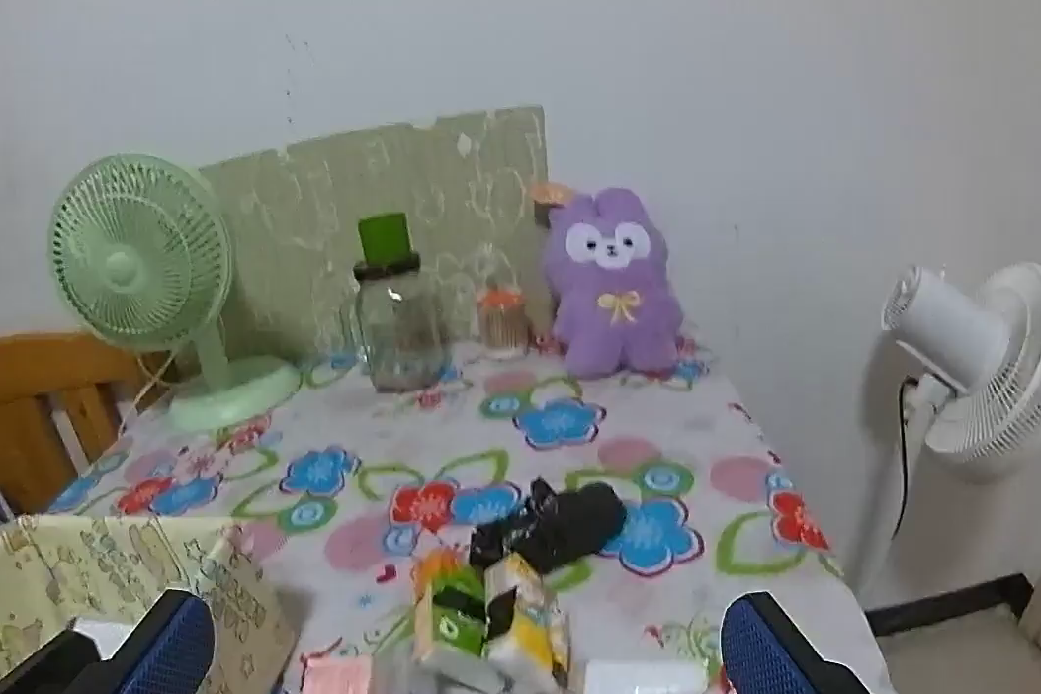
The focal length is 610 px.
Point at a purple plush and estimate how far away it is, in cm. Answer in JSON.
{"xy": [607, 255], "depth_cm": 61.5}
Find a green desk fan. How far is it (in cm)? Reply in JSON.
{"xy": [139, 242], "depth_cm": 51.3}
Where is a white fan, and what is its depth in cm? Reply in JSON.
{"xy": [964, 336], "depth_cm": 52.1}
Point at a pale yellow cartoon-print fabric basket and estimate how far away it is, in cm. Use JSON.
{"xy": [46, 572], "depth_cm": 34.8}
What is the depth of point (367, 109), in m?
0.654
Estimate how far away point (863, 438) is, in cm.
79.5
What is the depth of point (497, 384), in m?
0.645
